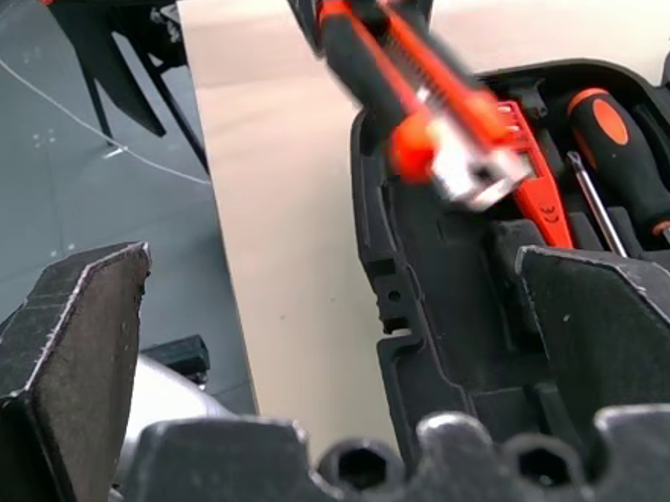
pixel (241, 254)-pixel (559, 359) closer to camera = Pixel (559, 359)
pixel (526, 350) observed depth = 23.1 centimetres
nearer item, pixel (513, 95) vs pixel (148, 452) = Pixel (148, 452)
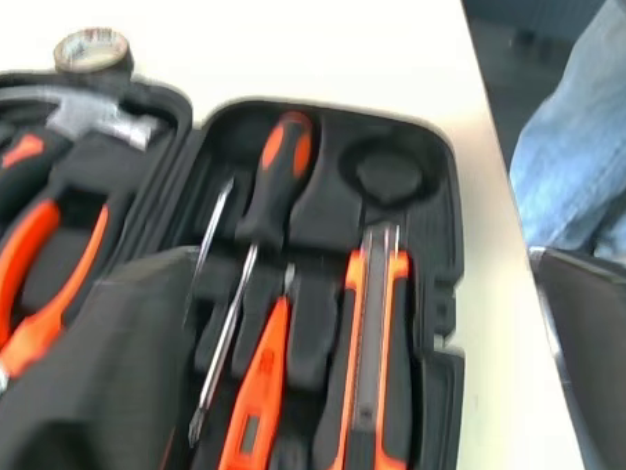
pixel (581, 58)-pixel (125, 306) closer to camera = Pixel (125, 306)
pixel (448, 405) observed depth = 21.3 centimetres
nearer item, pixel (145, 290) vs pixel (130, 152) = Pixel (145, 290)
